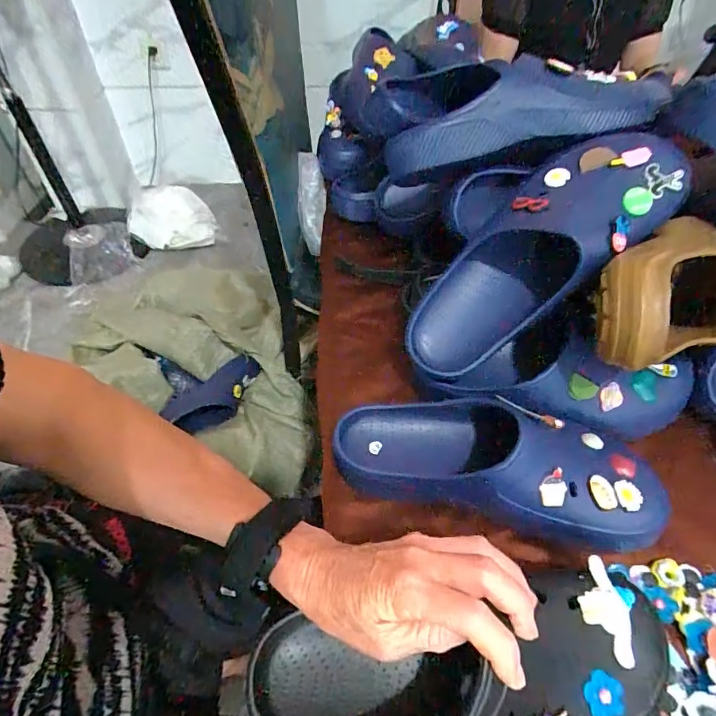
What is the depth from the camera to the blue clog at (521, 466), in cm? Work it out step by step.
Opposite edges: (335, 425), (669, 510)
True size across the line of sight ~ 30.2 cm
Size in the image = sqrt((669 - 335)**2 + (510 - 425)**2) = 345 px
Focal length ~ 450 px
Distance from the camera = focal length * true size / size in the image = 450 * 30.2 / 345 = 39.4 cm
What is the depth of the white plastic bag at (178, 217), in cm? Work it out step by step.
Opposite edges: (127, 220), (216, 221)
True size across the line of sight ~ 32.2 cm
Size in the image = sqrt((216 - 127)**2 + (221 - 220)**2) = 89 px
Distance from the camera = focal length * true size / size in the image = 450 * 32.2 / 89 = 162.8 cm
